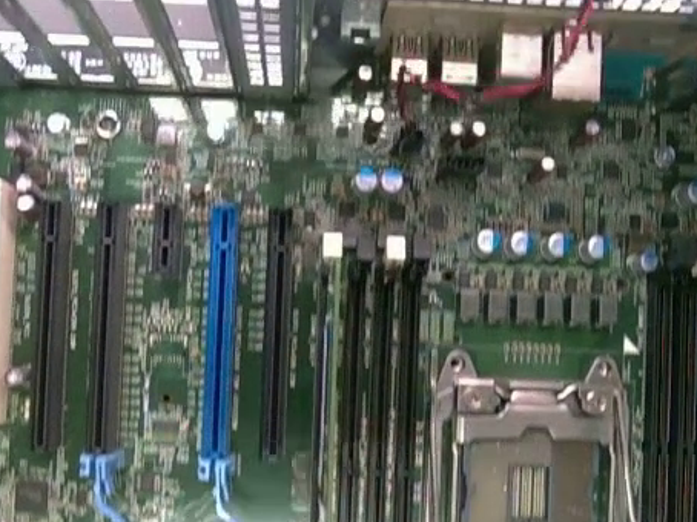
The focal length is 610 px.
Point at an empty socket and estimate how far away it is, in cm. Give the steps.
Location: (535, 488)
Edge pixels: (432, 487), (633, 495)
Apparent span = √((633 − 432)² + (495 − 487)²) = 201 px
Physical span ≈ 7.5 cm
Depth = focal length × physical span / apparent span = 610 × 7.5 / 201 = 22.8 cm
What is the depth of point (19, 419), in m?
0.220
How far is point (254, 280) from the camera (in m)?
0.224
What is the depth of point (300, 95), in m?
0.225
